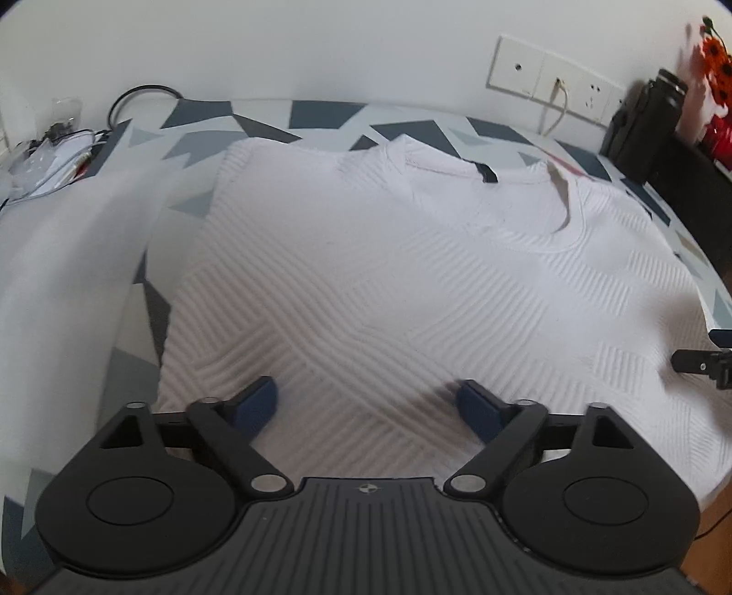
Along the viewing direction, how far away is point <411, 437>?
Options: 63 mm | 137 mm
137 mm

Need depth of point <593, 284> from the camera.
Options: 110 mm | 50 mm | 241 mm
241 mm

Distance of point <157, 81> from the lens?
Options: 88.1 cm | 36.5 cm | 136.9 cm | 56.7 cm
36.5 cm

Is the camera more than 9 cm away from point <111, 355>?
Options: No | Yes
Yes

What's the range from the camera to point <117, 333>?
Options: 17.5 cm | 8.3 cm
17.5 cm

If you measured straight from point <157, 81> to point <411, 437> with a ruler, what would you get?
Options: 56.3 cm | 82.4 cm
56.3 cm

